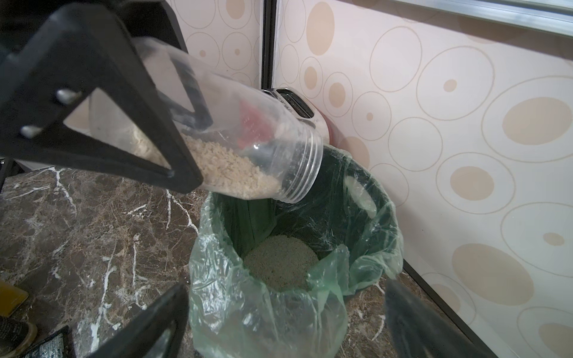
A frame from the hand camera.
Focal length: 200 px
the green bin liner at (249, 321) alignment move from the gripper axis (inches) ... left 1.0 and down 2.1
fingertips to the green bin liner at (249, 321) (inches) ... 2.4
